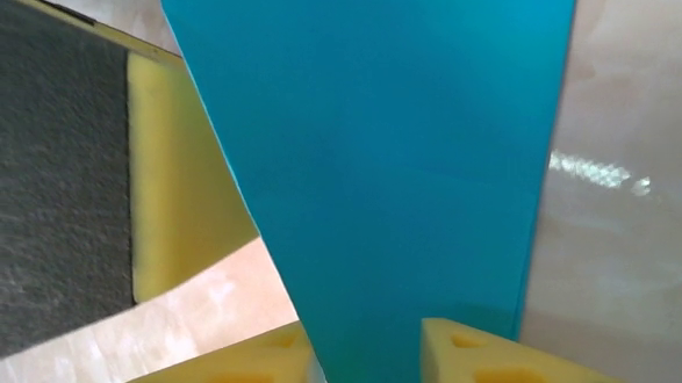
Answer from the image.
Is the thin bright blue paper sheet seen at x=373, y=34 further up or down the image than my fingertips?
up
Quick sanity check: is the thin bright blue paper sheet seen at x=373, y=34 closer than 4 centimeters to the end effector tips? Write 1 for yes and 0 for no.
0
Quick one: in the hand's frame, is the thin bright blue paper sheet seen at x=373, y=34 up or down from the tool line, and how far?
up: 5.5 centimeters
